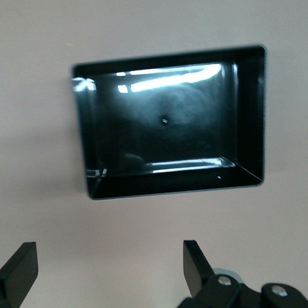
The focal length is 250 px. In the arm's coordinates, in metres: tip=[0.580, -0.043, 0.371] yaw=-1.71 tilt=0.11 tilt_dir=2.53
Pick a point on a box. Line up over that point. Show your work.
Box: pixel (170, 122)
Going straight down, the gripper lands at: (129, 144)
Offset right in the picture ≈ 0.089 m
Offset up in the picture ≈ 0.046 m
Picture right, in the arm's axes = (cos(yaw), sin(yaw)) = (cos(-1.71), sin(-1.71)) = (-0.139, -0.990)
Picture up, in the arm's axes = (-sin(yaw), cos(yaw)) = (0.990, -0.139)
Move = offset right · picture right + offset up · picture up = 0.089 · (-0.139, -0.990) + 0.046 · (0.990, -0.139) = (0.033, -0.095) m
New position = tip + move = (0.580, -0.043) + (0.033, -0.095) = (0.613, -0.138) m
Length of the move = √(0.033² + (-0.095)²) = 0.101 m
Lined up already (within 0.02 m)? 0.101 ≥ 0.02, so no
